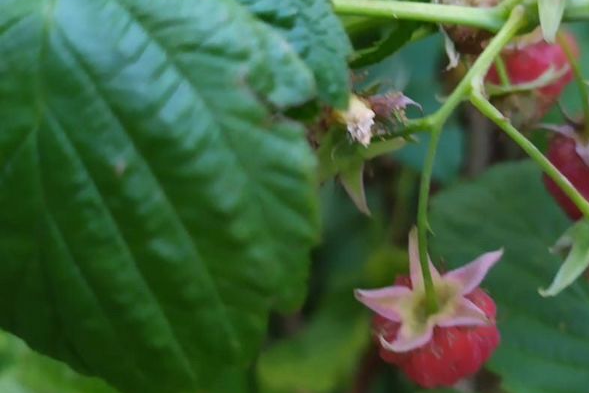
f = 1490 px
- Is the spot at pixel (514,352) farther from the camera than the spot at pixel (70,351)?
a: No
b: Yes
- b
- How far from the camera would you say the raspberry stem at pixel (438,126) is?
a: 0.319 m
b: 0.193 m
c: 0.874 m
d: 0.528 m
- b
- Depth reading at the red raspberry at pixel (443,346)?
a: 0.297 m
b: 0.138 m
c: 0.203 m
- c
